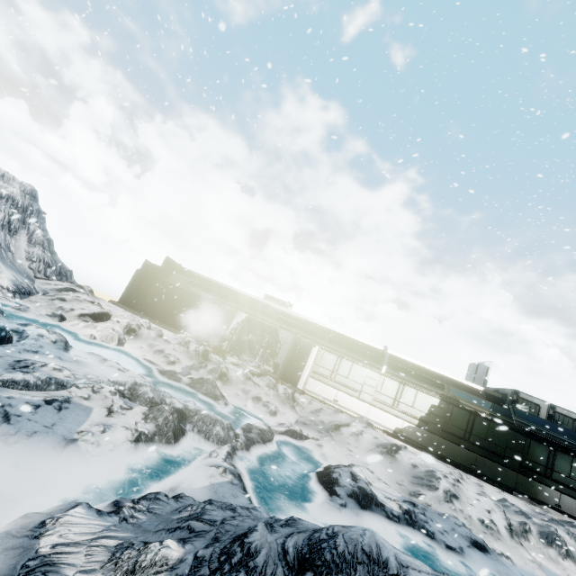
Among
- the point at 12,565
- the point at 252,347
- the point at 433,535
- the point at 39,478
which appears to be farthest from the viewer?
the point at 252,347

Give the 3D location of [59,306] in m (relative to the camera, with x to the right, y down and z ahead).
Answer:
(-10.35, 0.84, 13.07)

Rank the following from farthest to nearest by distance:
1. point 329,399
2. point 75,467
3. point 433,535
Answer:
1. point 329,399
2. point 433,535
3. point 75,467

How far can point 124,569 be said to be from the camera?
2395 millimetres

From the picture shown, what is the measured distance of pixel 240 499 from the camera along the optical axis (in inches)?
189

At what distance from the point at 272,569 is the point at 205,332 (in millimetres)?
17151

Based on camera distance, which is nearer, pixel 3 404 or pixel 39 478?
pixel 39 478

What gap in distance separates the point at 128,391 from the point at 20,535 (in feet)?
13.7

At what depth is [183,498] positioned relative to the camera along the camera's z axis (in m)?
4.07

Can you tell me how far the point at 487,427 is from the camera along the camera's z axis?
47.7 ft

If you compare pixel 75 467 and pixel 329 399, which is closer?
pixel 75 467

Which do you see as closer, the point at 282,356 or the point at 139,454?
the point at 139,454

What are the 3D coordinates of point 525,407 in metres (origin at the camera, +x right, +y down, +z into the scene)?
(12.45, 6.26, 15.12)

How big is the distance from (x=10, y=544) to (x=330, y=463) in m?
8.59

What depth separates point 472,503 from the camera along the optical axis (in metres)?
9.62

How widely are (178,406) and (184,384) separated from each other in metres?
3.84

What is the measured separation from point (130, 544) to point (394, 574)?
231cm

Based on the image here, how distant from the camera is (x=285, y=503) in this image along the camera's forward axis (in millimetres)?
5961

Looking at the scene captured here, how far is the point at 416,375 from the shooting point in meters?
20.6

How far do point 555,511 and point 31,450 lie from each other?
20654mm

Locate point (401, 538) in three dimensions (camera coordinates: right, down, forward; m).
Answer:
(2.61, 5.75, 6.60)

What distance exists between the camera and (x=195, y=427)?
22.9 ft

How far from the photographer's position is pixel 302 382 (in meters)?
16.8
